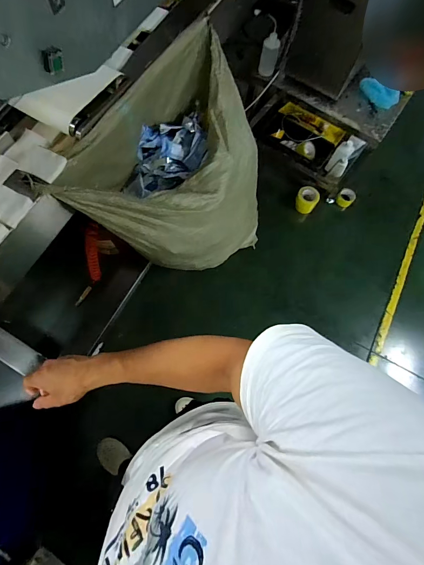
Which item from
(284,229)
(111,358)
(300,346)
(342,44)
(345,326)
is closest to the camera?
(300,346)

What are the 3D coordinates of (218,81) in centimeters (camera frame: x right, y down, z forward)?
(1.9, -61.9, 94.9)

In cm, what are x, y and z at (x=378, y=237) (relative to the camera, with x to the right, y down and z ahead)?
(91.8, -25.6, 180.7)

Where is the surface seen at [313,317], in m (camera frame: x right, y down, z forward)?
(0.514, 0.174, 1.672)

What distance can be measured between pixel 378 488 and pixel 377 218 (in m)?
1.874

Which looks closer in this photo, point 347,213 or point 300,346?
point 300,346

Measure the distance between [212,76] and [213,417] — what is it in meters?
0.947

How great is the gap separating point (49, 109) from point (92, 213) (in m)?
0.291

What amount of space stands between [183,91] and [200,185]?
365 mm

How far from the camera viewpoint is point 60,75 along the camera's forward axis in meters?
0.389

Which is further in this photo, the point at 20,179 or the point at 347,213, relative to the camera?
the point at 347,213

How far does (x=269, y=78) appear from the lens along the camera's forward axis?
1.430m

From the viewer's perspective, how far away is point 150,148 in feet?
3.376

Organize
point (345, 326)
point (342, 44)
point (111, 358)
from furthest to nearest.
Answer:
1. point (345, 326)
2. point (342, 44)
3. point (111, 358)

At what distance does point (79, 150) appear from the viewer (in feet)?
2.454

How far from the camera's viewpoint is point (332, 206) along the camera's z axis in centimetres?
179.0

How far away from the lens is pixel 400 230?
179.5 centimetres

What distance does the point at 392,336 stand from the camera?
2539 mm

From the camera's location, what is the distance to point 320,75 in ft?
4.434

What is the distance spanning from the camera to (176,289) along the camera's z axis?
163.1cm

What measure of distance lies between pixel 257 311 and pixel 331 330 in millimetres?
374

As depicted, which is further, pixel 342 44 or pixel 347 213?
pixel 347 213

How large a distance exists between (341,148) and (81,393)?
5.596ft
